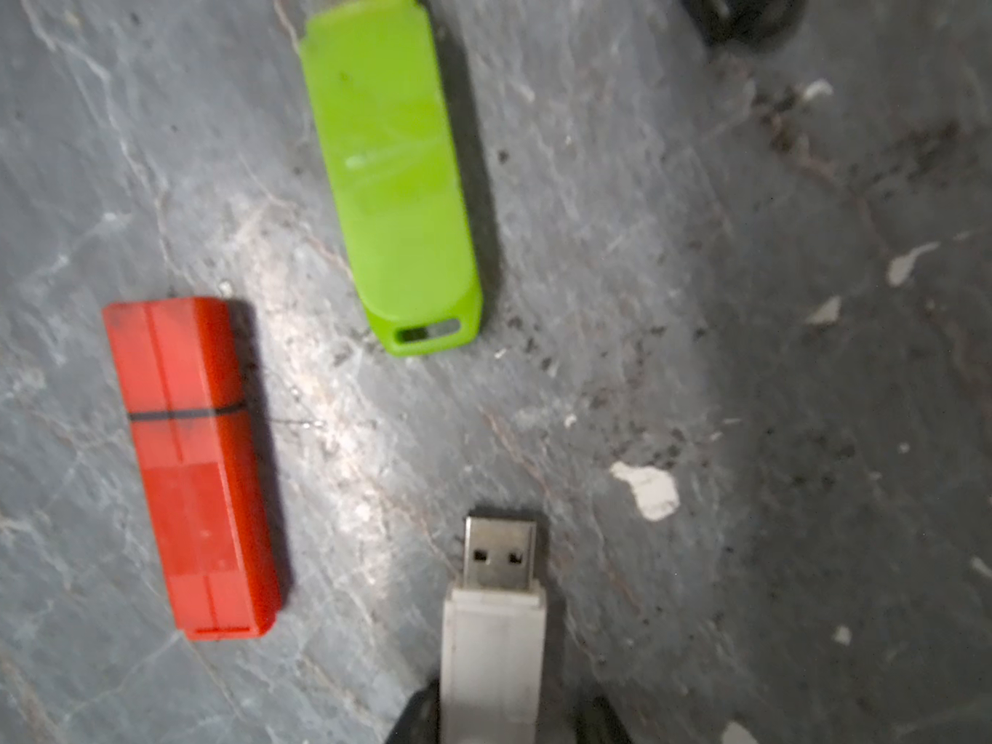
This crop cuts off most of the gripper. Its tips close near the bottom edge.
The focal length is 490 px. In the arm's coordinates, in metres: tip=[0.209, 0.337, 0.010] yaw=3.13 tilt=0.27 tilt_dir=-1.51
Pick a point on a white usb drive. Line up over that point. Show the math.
White usb drive: pixel (494, 681)
Going straight down, the gripper lands at: (516, 716)
Gap right in the picture: about -0.004 m
Gap up in the picture: about 0.012 m
Picture right, in the arm's axes = (cos(yaw), sin(yaw)) = (cos(3.13), sin(3.13)) = (-1.000, 0.012)
Picture up, in the arm's axes = (-sin(yaw), cos(yaw)) = (-0.012, -1.000)
Move = gap right * picture right + gap up * picture up = -0.004 * (-1.000, 0.012) + 0.012 * (-0.012, -1.000) = (0.004, -0.012) m
Target = tip + move = (0.209, 0.337) + (0.004, -0.012) = (0.213, 0.325) m
Length of the move = sqrt(0.004^2 + (-0.012)^2) = 0.013 m
Lined up before moving (within 0.02 m)? 0.013 < 0.02, so yes
